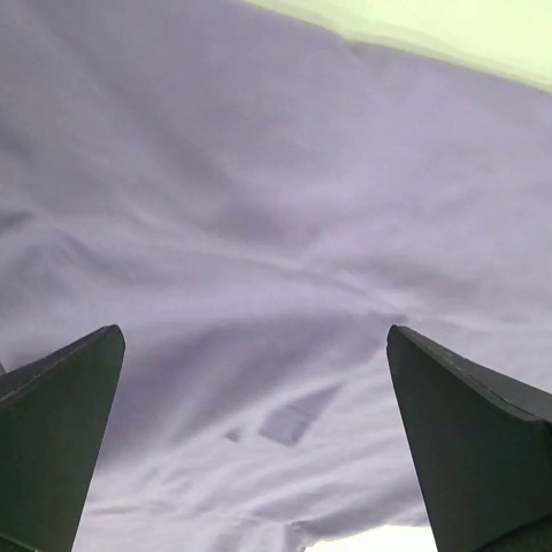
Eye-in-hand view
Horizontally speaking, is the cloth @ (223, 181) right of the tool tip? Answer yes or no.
no
